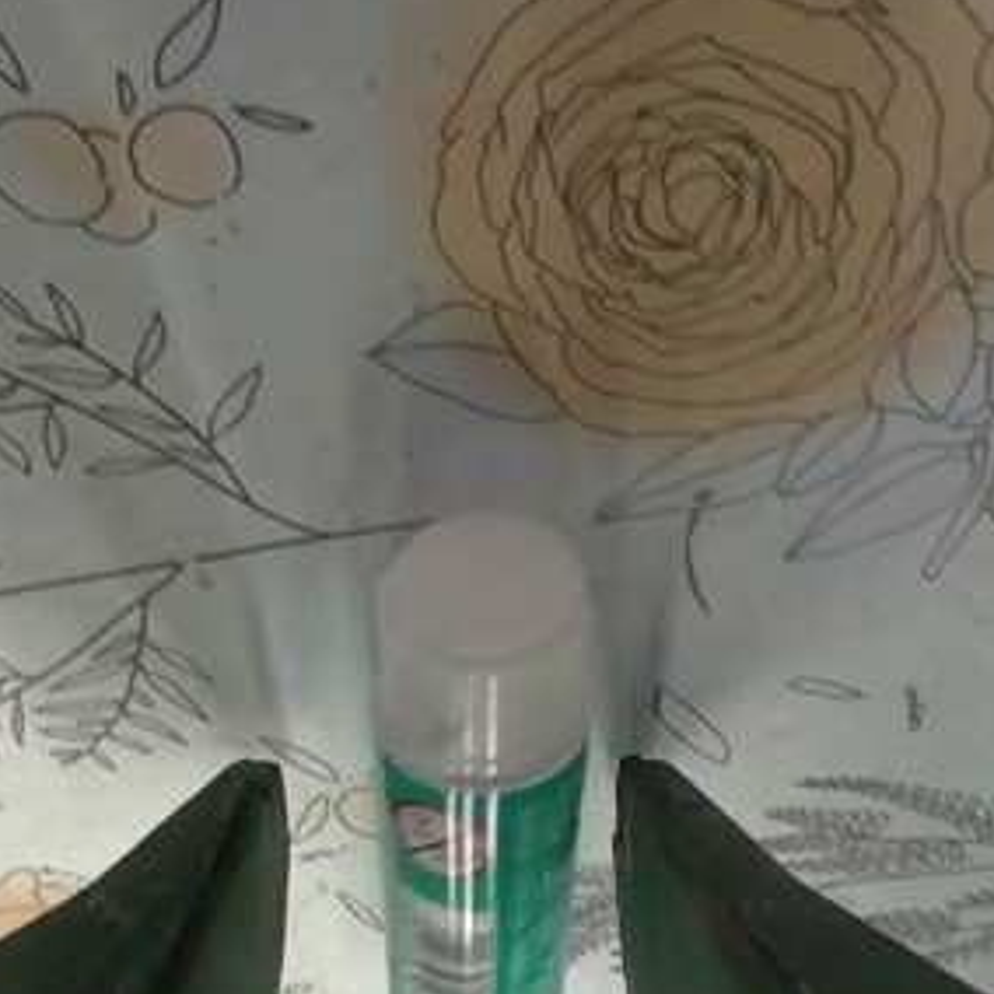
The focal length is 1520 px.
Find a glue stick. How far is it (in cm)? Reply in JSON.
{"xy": [488, 617], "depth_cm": 13.0}
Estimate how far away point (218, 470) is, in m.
0.130
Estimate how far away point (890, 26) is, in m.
0.101
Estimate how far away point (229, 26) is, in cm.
10.3
